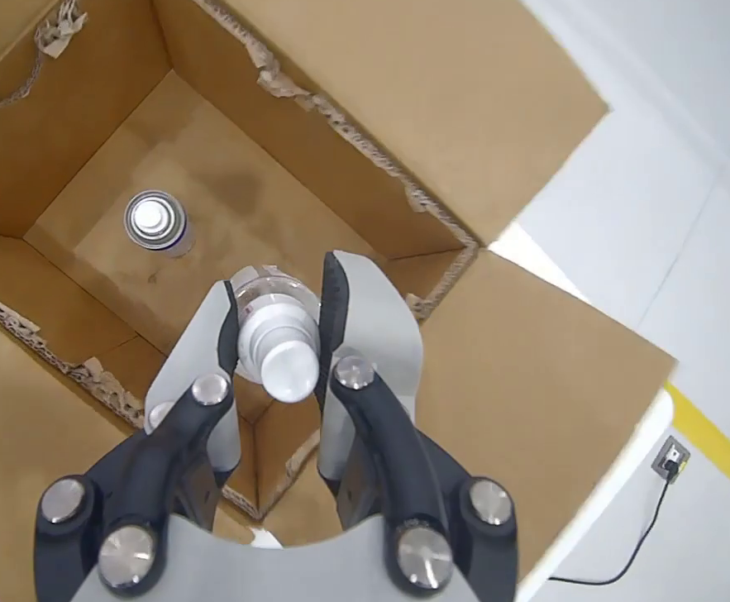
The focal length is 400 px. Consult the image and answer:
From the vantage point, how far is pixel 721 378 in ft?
4.81

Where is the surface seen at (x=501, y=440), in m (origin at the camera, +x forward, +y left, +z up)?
(0.264, -0.081, -0.084)

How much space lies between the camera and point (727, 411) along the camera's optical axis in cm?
147.9

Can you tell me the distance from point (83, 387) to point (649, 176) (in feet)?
5.26

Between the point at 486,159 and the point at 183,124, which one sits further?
the point at 183,124

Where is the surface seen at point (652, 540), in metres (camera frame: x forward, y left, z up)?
(1.368, -0.875, -0.730)

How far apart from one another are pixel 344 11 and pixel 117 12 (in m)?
0.16

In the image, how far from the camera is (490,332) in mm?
278

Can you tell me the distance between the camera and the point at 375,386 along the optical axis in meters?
0.09

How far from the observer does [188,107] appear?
354 millimetres

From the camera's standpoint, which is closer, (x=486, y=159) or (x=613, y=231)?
(x=486, y=159)

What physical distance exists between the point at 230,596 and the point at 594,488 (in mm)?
252

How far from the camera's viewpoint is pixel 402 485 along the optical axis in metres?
0.07

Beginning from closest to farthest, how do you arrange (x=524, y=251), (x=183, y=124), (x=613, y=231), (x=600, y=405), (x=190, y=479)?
(x=190, y=479) → (x=600, y=405) → (x=183, y=124) → (x=524, y=251) → (x=613, y=231)

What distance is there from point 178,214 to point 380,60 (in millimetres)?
173

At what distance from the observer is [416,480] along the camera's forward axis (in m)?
0.07

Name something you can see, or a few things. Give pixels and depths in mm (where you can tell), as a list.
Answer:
- silver-topped spray can (155,220): 258 mm
- clear white-capped bottle (278,333)

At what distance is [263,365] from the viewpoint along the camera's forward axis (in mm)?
92
